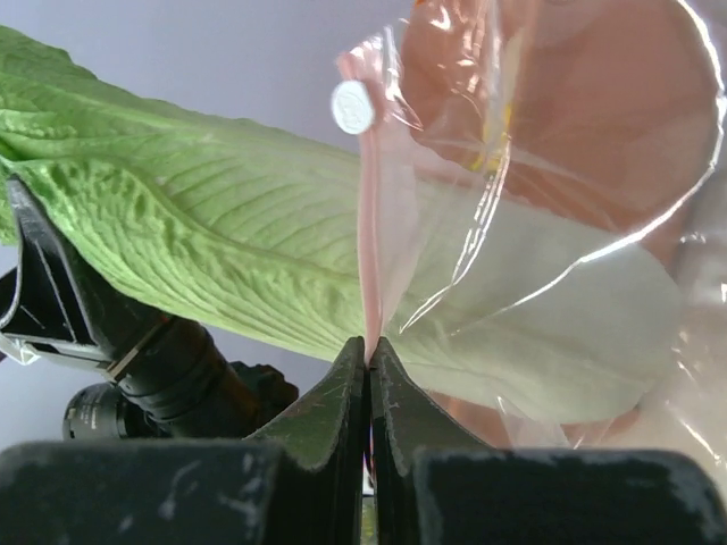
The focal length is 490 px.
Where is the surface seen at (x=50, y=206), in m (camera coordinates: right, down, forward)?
(-0.121, -0.026, 0.193)

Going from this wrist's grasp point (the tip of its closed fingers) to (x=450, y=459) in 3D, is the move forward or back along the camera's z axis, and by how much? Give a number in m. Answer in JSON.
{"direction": "back", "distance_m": 0.116}

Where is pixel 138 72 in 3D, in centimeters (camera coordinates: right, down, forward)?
(-30.3, -27.0, 67.2)

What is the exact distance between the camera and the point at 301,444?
7.1cm

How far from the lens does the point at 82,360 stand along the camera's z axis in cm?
25.0

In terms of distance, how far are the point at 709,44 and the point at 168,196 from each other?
0.346 m

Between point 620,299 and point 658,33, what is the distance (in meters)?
0.231

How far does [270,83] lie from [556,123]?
1.606ft

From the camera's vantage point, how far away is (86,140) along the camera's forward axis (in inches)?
7.35

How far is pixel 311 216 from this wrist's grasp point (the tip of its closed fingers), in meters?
0.054

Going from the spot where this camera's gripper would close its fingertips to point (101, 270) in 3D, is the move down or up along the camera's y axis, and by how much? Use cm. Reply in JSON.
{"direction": "up", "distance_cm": 2.2}

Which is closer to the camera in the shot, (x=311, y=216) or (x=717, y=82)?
(x=311, y=216)

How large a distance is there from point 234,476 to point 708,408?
34.1 centimetres

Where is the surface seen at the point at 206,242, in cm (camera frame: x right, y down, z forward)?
(-5.7, -1.1, 18.1)

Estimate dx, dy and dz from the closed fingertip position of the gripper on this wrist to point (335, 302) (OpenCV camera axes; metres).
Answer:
(-0.012, -0.011, 0.023)

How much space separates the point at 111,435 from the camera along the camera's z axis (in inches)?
12.62

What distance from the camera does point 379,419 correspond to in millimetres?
85

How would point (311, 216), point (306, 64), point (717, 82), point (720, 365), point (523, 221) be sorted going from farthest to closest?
point (306, 64) > point (717, 82) > point (720, 365) > point (523, 221) > point (311, 216)

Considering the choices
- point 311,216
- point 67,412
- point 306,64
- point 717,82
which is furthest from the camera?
point 306,64

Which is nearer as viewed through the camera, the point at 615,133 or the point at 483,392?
the point at 483,392

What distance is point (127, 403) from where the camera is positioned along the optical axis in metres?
0.321

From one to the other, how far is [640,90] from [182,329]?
0.330m

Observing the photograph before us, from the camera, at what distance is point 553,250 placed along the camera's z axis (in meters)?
0.198

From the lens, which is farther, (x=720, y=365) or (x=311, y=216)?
(x=720, y=365)

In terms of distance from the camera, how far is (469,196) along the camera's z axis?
19.5 centimetres

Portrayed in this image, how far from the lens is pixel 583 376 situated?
19.3 centimetres
